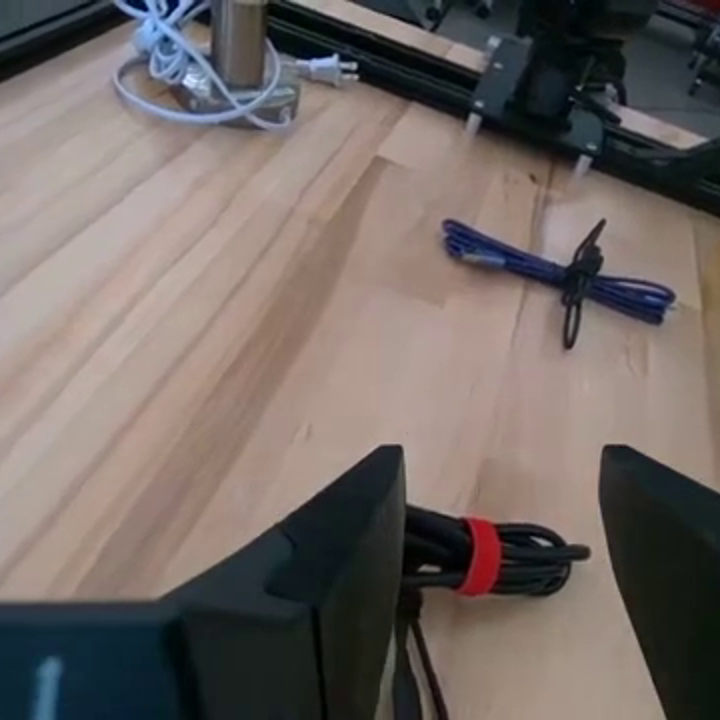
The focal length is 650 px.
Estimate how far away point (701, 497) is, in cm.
8.4
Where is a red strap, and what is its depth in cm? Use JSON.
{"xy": [487, 547], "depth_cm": 25.9}
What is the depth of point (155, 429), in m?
0.29
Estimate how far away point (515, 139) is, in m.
0.60
